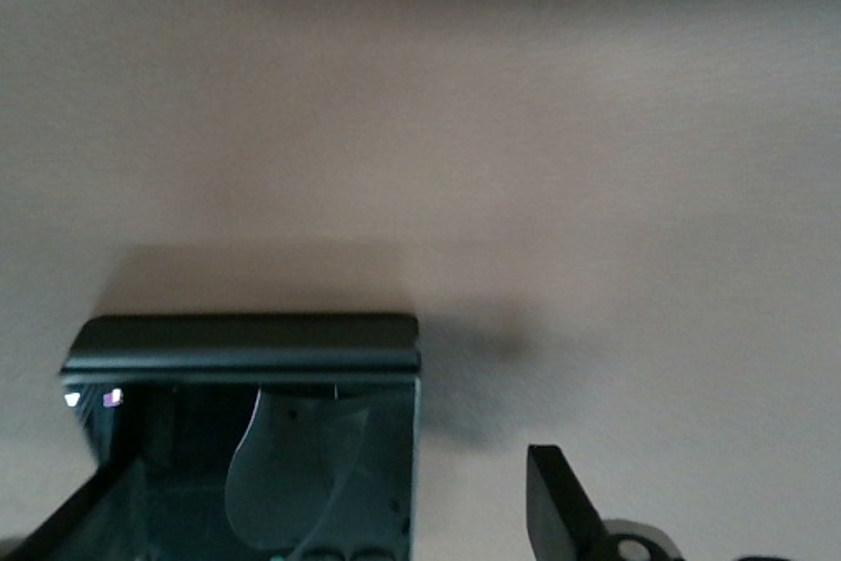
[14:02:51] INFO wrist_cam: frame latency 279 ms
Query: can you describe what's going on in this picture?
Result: it's a close view of a plain, pale surface with soft shadows on it. a dark, glossy see-through piece with a black rim sticks in at the lower left, and a smaller black angled part shows at the lower right. the rest of the view is empty.
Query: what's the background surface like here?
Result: plain and pale greyish-beige
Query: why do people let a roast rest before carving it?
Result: resting helps the meat hold on to its juices when it's cut.
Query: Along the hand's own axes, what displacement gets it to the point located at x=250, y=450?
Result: left 1.8 cm / up 1.2 cm / back 2.0 cm
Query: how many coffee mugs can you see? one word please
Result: zero
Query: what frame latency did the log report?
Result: the log reported a frame latency of 279 ms.
